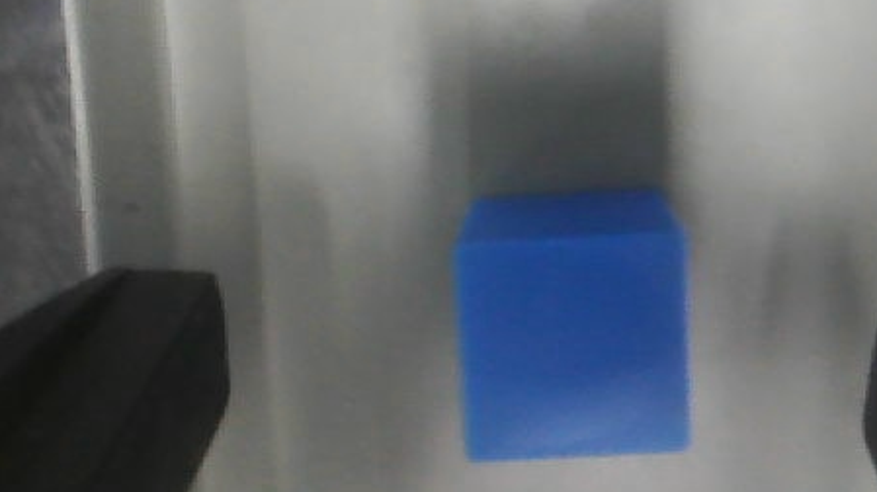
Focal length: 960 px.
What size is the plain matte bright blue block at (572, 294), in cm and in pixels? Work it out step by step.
Actual span ~ 4.4 cm
Edge pixels: (567, 195), (580, 454)
Span in pixels = sqrt((580 - 567)**2 + (454 - 195)**2) = 259 px
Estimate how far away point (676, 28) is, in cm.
17.5
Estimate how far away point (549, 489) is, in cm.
18.7
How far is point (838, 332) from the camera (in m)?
0.185
